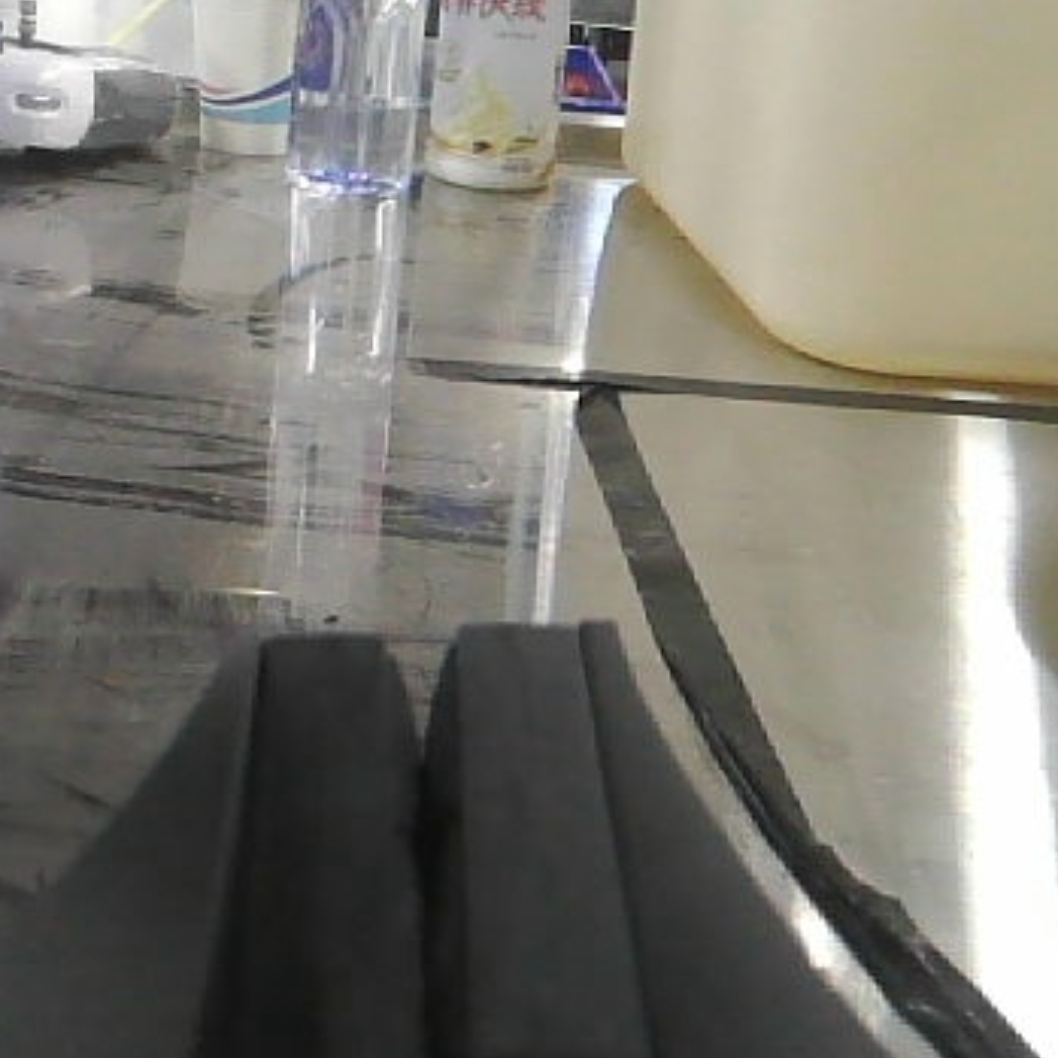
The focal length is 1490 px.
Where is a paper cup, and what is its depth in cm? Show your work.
Location: (244, 65)
Edge pixels: (195, 63), (292, 63)
Size in pixels = 292 − 195 = 97 px
Physical size ≈ 4.7 cm
Depth = focal length × physical size ÷ size in pixels = 1490 × 4.7 ÷ 97 = 72.2 cm
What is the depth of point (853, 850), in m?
0.258
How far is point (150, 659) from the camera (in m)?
0.295
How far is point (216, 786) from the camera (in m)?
0.090
